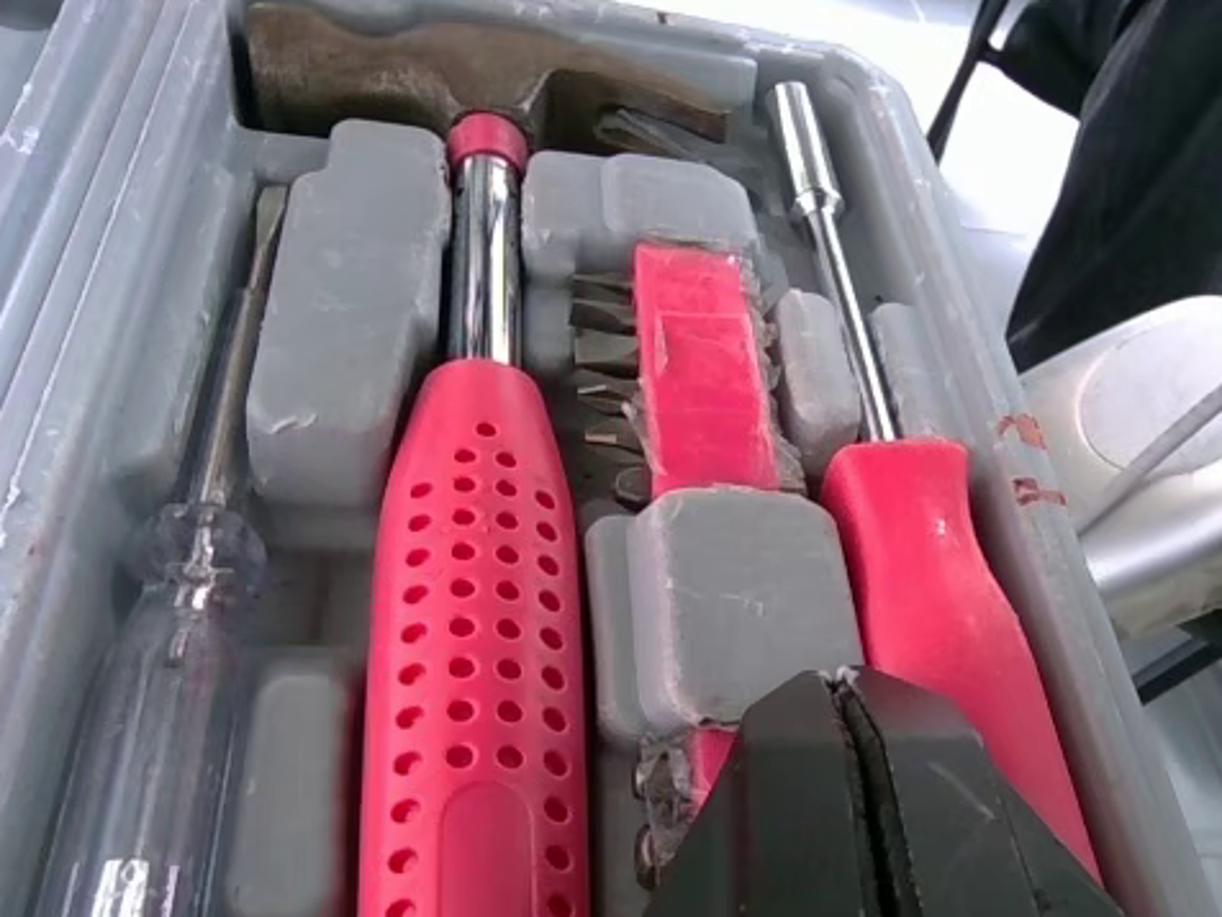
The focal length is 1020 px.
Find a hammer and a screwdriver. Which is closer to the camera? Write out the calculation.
Hammer: at (319, 73), depth ≈ 14.8 cm
Screwdriver: at (940, 630), depth ≈ 11.1 cm
Comparison: 11.1 < 14.8
Answer: screwdriver
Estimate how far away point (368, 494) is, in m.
0.114
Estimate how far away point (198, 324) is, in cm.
11.4
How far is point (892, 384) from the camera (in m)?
0.140
